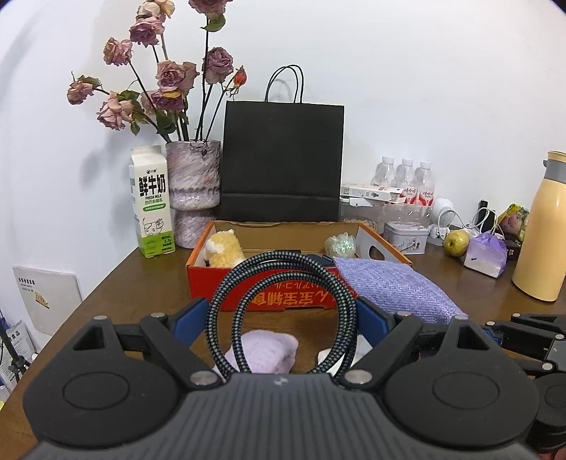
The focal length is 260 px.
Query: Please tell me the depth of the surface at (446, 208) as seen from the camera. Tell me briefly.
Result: Somewhere near 0.632 meters.
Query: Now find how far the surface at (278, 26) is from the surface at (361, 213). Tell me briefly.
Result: Just about 0.530 meters.
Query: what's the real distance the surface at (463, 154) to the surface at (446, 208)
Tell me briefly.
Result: Just about 0.212 meters.
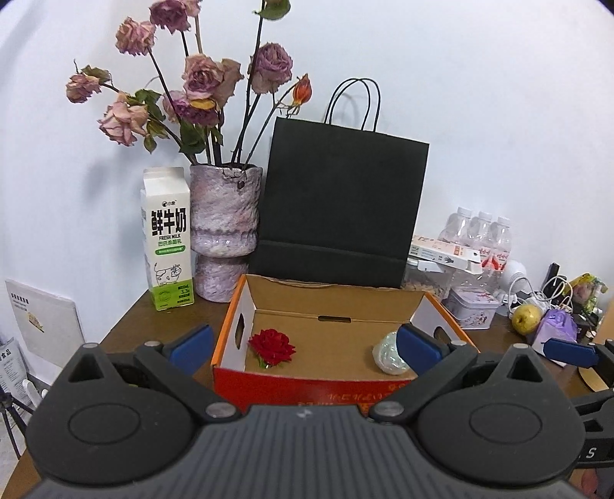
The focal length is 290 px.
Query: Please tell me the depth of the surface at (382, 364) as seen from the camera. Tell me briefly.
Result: Somewhere near 0.352 meters.
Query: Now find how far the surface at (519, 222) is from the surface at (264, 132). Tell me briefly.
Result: Just about 0.642 meters.
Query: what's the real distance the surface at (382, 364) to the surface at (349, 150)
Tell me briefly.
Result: Just about 0.319 meters.
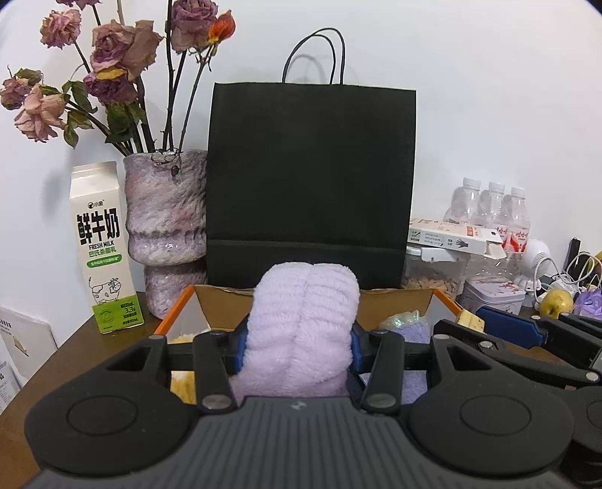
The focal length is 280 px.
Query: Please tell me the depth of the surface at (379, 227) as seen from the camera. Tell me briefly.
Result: Somewhere near 0.333 meters.
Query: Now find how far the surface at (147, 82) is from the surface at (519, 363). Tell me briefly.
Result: Just about 0.573 meters.
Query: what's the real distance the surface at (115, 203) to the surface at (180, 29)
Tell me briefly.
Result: Just about 0.224 meters.
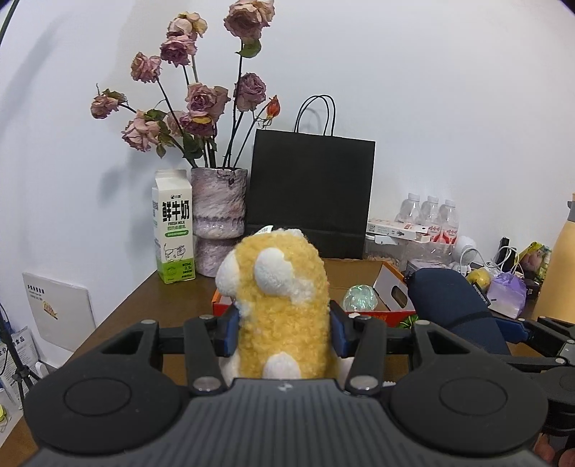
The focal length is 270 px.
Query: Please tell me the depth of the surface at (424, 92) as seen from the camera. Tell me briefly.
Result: Somewhere near 0.581 meters.
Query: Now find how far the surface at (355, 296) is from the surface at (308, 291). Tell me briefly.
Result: Just about 0.336 meters.
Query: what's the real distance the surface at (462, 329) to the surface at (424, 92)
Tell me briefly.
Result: Just about 0.681 meters.
